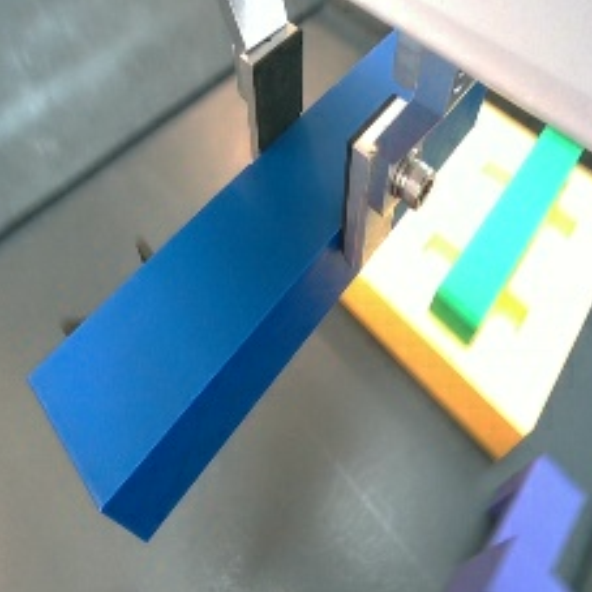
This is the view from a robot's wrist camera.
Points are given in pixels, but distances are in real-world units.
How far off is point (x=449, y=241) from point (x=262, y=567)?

25.9 centimetres

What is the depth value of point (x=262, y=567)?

30.4 centimetres

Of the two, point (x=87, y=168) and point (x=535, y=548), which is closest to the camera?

Point (x=535, y=548)

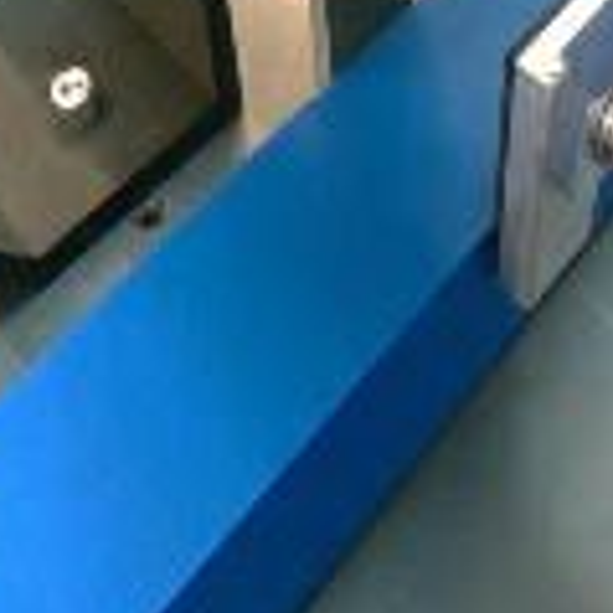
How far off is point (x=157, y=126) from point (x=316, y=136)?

7.0 centimetres

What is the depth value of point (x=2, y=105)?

20.2 centimetres

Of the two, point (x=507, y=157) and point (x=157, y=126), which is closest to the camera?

Point (x=507, y=157)

